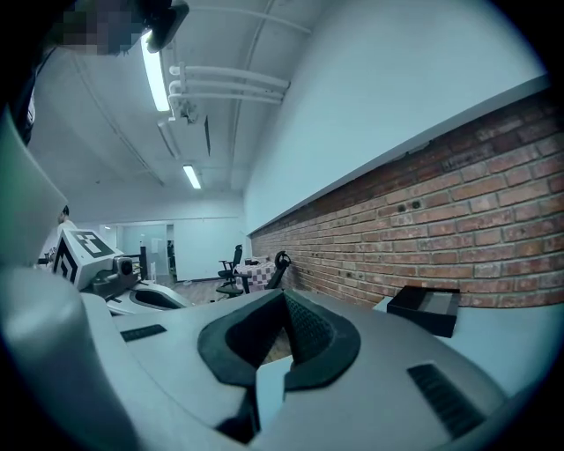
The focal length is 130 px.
Taking depth into account, pixel [257, 145] and pixel [392, 137] are 2.5 m apart.
In this image, the depth of pixel [315, 226] is roughly 1.1 m.
Pixel [235, 168] sits 3.2 m from the camera.
The z-distance from the camera to pixel [257, 145] is 2.3 m.
As far as I can tell, pixel [392, 137] is 0.4 m from the camera.
The camera is separated from pixel [163, 230] by 3.6 m.
The photo places pixel [257, 265] at a depth of 2.1 m.
Pixel [195, 259] is at a depth of 3.8 m.
